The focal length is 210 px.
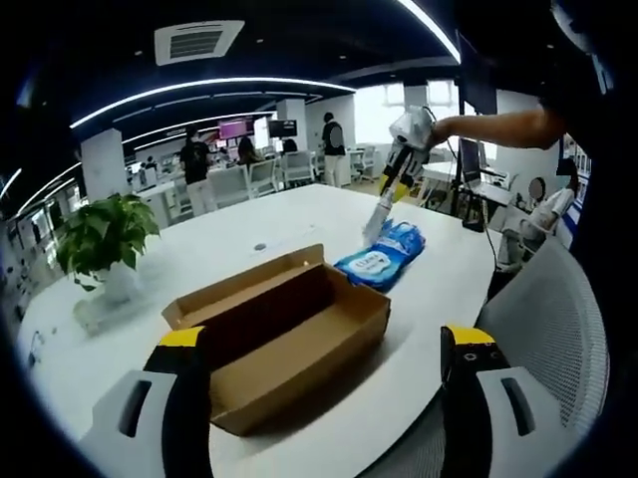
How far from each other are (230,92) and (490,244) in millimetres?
5987

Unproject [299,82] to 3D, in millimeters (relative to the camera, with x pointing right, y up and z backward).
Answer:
(-668, 3819, -4141)

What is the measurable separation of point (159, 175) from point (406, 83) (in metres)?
6.837

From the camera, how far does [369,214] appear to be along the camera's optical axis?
845 millimetres

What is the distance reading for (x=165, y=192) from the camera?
7.909ft

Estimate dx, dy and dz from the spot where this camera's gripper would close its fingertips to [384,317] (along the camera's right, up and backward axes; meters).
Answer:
(0.088, -0.068, -0.163)

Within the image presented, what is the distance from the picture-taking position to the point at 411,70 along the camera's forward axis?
3.560 m

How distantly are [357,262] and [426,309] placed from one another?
18.8 centimetres

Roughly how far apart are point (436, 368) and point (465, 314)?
14.9 cm

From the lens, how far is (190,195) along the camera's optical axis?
2.296m

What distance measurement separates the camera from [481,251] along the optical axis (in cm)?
53.2

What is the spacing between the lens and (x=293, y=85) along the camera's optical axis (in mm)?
4811

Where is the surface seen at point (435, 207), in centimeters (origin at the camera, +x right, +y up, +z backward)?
(138.3, 37.4, -241.9)

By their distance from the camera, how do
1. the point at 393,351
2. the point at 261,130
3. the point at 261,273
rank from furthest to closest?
the point at 261,130
the point at 261,273
the point at 393,351

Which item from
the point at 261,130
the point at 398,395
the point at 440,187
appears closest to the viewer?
the point at 398,395

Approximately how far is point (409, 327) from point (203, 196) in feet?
8.882

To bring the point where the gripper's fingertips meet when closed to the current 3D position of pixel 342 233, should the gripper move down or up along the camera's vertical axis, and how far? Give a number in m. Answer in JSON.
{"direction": "up", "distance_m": 0.062}

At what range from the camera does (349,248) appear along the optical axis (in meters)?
0.609

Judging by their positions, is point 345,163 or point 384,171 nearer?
point 384,171

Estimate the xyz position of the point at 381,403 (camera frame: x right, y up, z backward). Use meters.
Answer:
(0.075, -0.230, -0.215)

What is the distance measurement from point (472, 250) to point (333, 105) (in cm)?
678.1

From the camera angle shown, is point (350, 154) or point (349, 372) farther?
point (350, 154)

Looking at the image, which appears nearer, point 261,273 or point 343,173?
point 261,273

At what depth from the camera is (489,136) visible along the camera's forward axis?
11.52 inches

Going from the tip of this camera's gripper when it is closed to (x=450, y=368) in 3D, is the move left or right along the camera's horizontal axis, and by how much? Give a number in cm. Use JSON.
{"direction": "right", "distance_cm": 5.7}

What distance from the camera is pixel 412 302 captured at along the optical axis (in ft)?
1.290

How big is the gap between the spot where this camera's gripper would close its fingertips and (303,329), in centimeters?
25.8
